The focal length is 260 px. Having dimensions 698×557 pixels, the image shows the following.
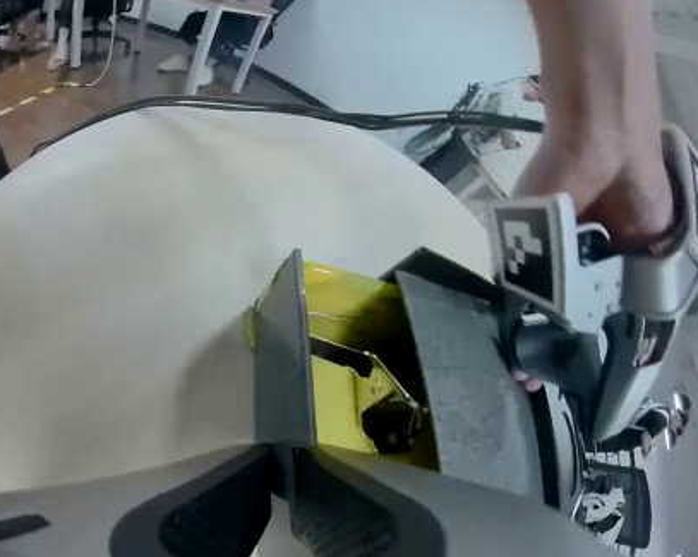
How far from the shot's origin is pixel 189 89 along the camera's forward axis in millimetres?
1496

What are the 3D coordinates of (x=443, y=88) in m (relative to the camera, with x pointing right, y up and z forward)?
(0.958, 1.798, 2.218)

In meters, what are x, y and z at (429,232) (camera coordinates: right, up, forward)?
(0.110, 0.063, 0.358)

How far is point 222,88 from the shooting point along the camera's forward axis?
6.715 ft

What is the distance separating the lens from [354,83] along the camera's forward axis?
2.399m

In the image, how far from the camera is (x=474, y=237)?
50.2 cm

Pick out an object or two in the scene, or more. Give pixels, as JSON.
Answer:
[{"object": "raised lid", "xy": [472, 389]}]

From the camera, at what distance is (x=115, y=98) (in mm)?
1320

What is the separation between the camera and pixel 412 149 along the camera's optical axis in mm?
2714

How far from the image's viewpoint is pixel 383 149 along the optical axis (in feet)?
1.372

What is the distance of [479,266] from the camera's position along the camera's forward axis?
1.473ft
